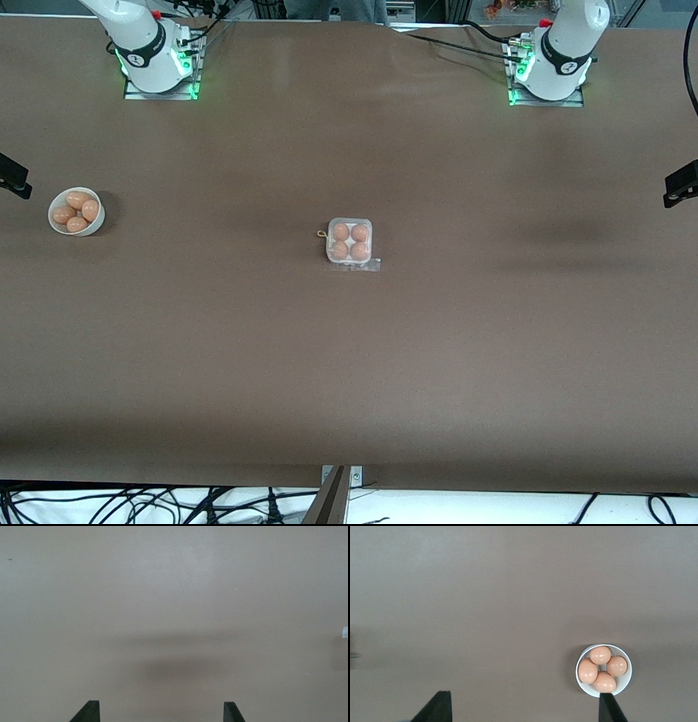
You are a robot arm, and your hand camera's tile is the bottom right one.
| the bowl seen at [624, 686] approach depth from the fingertips | 34.9 centimeters. |
| the bowl seen at [624, 686] offset left or right of the gripper | Right 18.5 centimeters. |
